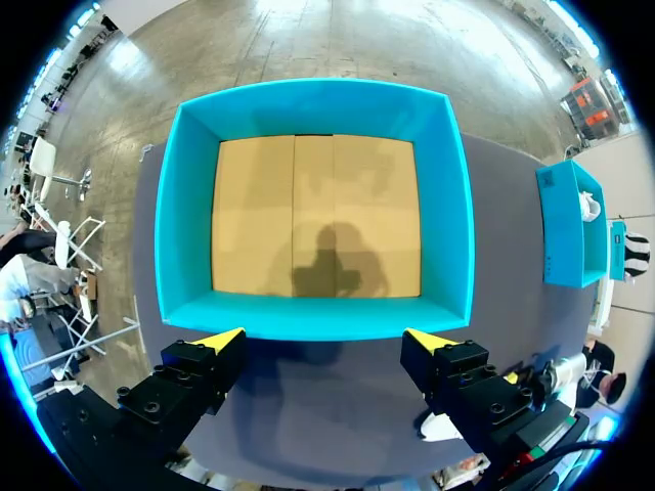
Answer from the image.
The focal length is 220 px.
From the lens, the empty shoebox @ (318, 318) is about 25 cm away.
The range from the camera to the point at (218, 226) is 34 cm.
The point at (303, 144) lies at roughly 34 cm from the camera.
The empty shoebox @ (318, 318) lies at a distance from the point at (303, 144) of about 28 cm.
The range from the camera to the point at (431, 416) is 32 cm.
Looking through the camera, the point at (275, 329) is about 21 cm away.
